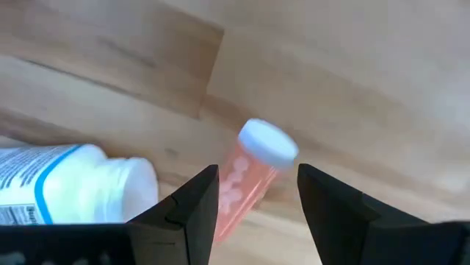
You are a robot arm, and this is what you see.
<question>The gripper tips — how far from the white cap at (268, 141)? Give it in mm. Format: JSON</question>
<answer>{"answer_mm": 19}</answer>
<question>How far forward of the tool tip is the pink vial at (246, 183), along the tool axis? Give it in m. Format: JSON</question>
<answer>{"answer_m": 0.016}</answer>
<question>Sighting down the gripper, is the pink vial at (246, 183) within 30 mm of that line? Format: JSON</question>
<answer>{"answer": true}</answer>
